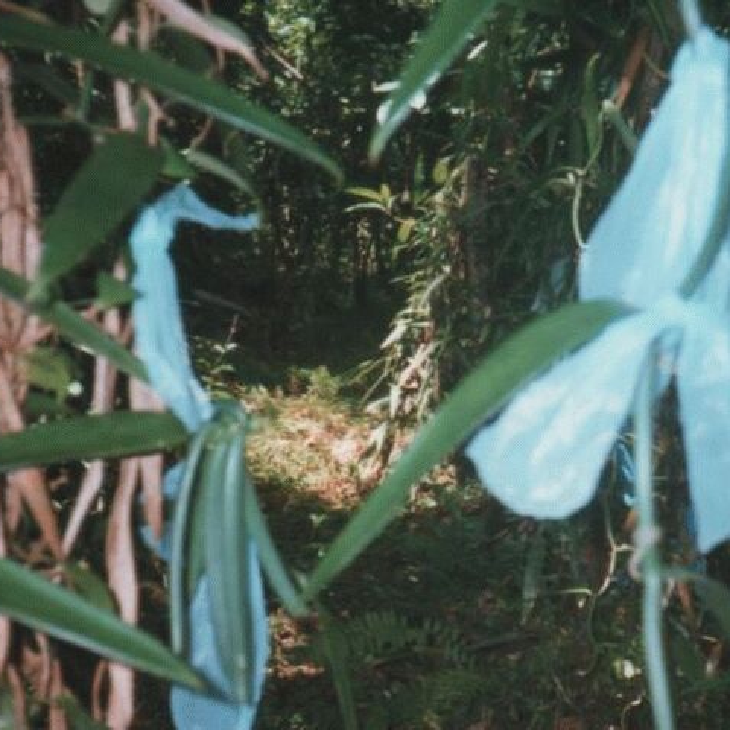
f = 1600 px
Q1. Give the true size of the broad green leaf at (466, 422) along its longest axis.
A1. about 19.2 cm

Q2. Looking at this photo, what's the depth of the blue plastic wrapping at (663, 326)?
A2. about 75.5 cm

